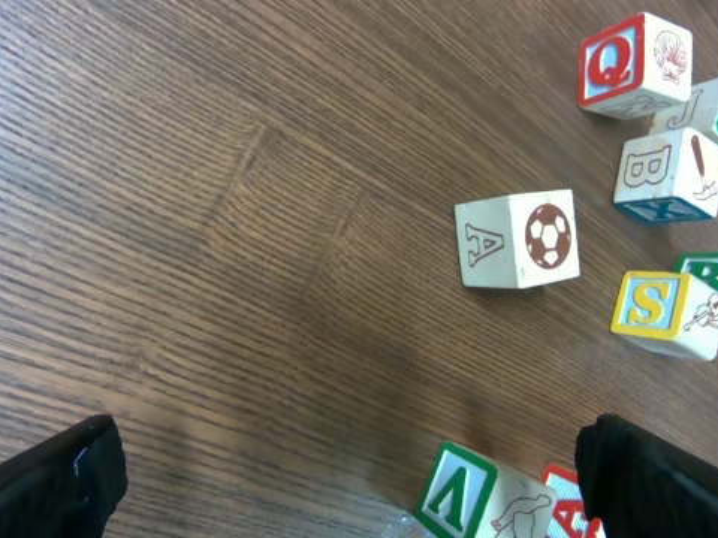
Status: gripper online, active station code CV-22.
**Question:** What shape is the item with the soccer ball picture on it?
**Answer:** It is a cube.

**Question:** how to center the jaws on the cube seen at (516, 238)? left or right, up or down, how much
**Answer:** Move 5.1 cm to the right and 1.3 cm up to align with the cube seen at (516, 238).

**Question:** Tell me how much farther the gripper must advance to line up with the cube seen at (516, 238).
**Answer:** Something like 7.2 cm.

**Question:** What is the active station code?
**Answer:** The active station code is CV-22.

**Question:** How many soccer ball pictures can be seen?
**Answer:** Just one.

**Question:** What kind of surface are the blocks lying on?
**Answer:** They are on a brown surface with a wood grain.

